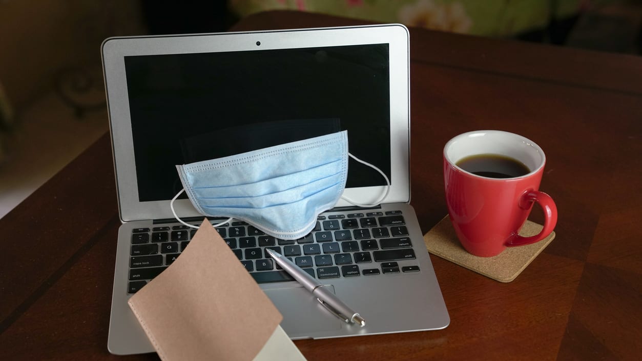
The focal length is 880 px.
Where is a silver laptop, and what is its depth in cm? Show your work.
Position in the image: (261, 114)
Edge pixels: (102, 53), (449, 317)
Apparent size = sqrt((449 - 102)**2 + (317 - 53)**2) = 436 px
True size ~ 41.0 cm
Depth = focal length * true size / apparent size = 880 * 41.0 / 436 = 82.8 cm
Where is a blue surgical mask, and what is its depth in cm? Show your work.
Position in the image: (273, 184)
Edge pixels: (173, 200), (379, 171)
Apparent size = sqrt((379 - 173)**2 + (200 - 171)**2) = 208 px
True size ~ 19.3 cm
Depth = focal length * true size / apparent size = 880 * 19.3 / 208 = 81.7 cm
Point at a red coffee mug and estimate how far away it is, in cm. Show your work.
Position in the image: (495, 197)
Edge pixels: (483, 130), (504, 248)
Apparent size = sqrt((504 - 483)**2 + (248 - 130)**2) = 120 px
True size ~ 10.6 cm
Depth = focal length * true size / apparent size = 880 * 10.6 / 120 = 77.7 cm
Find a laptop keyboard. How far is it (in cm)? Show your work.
Position in the image: (307, 252)
Edge pixels: (132, 254), (410, 244)
Apparent size = sqrt((410 - 132)**2 + (254 - 244)**2) = 278 px
True size ~ 25.4 cm
Depth = focal length * true size / apparent size = 880 * 25.4 / 278 = 80.4 cm
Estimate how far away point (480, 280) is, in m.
0.782
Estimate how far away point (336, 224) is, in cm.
83.4
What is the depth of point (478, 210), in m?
0.773
